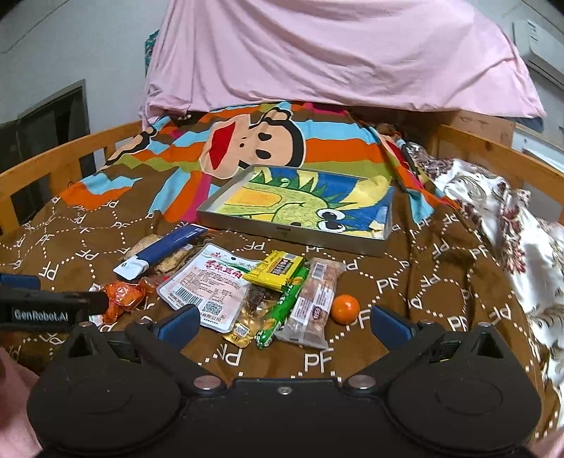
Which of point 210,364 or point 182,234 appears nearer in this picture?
point 210,364

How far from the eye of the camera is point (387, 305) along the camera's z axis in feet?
0.967

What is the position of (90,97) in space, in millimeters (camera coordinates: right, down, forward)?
(-1149, -856, 1054)

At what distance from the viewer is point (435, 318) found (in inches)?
9.76

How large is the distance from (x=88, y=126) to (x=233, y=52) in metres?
1.036

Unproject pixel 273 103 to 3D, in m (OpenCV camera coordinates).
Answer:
(-0.043, -0.477, 0.810)

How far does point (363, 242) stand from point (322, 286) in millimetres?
123

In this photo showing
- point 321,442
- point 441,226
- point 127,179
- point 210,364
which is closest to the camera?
point 321,442

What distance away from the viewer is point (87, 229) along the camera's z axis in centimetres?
35.3

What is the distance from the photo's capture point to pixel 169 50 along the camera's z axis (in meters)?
0.794

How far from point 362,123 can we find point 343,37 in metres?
0.321

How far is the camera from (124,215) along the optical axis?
1.417ft

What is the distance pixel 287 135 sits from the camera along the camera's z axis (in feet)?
2.391

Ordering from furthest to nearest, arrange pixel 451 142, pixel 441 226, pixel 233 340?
pixel 451 142
pixel 441 226
pixel 233 340

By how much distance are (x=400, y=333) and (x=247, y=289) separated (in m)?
0.255

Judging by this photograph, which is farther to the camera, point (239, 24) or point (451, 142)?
point (239, 24)

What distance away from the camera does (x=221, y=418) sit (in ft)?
0.143

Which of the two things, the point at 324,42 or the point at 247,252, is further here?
the point at 324,42

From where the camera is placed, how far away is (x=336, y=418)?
0.044 meters

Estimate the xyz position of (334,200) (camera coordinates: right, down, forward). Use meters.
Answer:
(0.106, -0.091, 0.559)

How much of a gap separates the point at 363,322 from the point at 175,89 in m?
1.021

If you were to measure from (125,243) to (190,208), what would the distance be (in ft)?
0.536

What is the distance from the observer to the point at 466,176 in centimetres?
48.0
